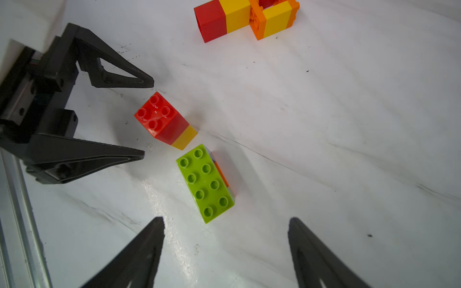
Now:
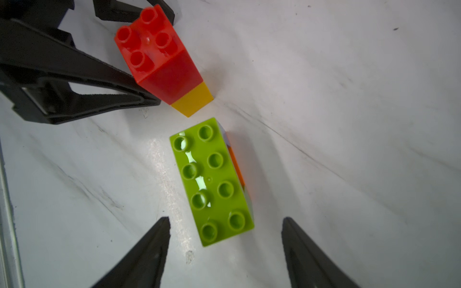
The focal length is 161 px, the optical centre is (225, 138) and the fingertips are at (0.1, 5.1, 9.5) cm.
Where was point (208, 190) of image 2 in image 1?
[204, 187]
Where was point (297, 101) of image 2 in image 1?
[256, 123]
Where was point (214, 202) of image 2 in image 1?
[209, 194]
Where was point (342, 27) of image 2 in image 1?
[277, 73]
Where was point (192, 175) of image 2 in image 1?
[193, 180]
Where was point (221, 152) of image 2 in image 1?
[209, 163]
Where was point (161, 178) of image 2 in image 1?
[168, 194]
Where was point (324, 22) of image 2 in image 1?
[266, 71]
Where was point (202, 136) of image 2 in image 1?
[196, 155]
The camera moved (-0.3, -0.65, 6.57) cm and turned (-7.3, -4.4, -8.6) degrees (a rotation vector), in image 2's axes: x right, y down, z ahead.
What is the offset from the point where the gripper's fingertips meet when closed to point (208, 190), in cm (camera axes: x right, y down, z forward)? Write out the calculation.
In image 1: (204, 187)
Lens distortion: small
Without the rotation = (204, 187) rotated by (7.3, 4.4, 8.6) degrees = (212, 162)
Shift in y = 162 - 190 = -28 px
Pixels from centre = 162 - 138 = 24 px
Depth = (focal length * move down - pixels from centre * move ahead) / shift = (161 * (-0.65) - 24 * 6.57) / (-28) = (-104.65 - 157.68) / (-28) = -262.33 / (-28) = 9.4 cm
Right of the camera = (x - centre x) * depth / focal length = (208 - 225) * 9.4 / 161 = -1.0 cm
Down from the camera = (y - centre y) * depth / focal length = (190 - 138) * 9.4 / 161 = 3.0 cm
Offset = (right, down, depth) - fingertips = (-1.0, 3.0, 9.4) - (0.1, 5.1, 9.5) = (-1.1, -2.1, -0.1) cm
Would the fingertips close on that exact spot? no
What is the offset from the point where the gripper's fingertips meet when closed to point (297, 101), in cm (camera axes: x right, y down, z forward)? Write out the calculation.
In image 1: (256, 123)
Lens distortion: small
Without the rotation = (256, 123) rotated by (7.3, 4.4, 8.6) degrees = (273, 108)
Shift in x = 273 - 297 = -24 px
Pixels from centre = 273 - 225 = 48 px
Depth = (focal length * move right - pixels from centre * move ahead) / shift = (161 * (-0.3) - 48 * 6.57) / (-24) = (-48.3 - 315.36) / (-24) = -363.66 / (-24) = 15.2 cm
Right of the camera ~ 6.8 cm
Down from the camera ~ -3.2 cm
Offset = (right, down, depth) - fingertips = (6.8, -3.2, 15.2) - (0.1, 5.1, 9.5) = (6.7, -8.3, 5.7) cm
Would the fingertips close on that exact spot? no
